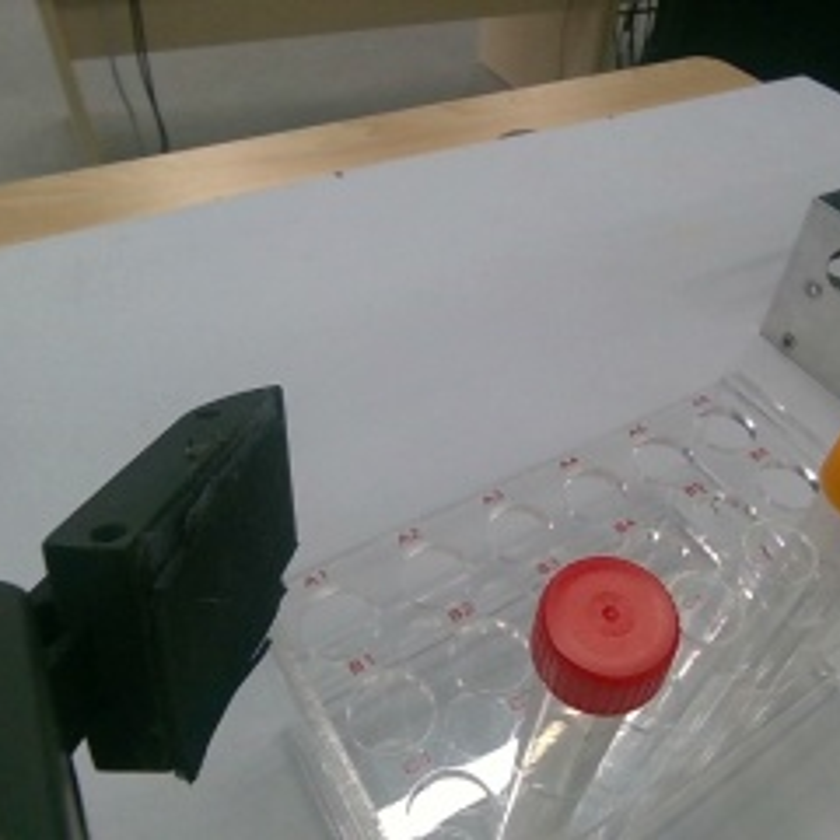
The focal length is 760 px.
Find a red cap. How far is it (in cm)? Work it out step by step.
Location: (603, 638)
Edge pixels: (579, 710), (629, 560)
Span in the image = sqrt((629 - 579)^2 + (710 - 560)^2) = 158 px
Physical span ≈ 2.2 cm
Depth = focal length * physical span / span in the image = 760 * 2.2 / 158 = 10.6 cm
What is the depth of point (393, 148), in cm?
50.9
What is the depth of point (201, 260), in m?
0.37
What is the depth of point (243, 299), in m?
0.35
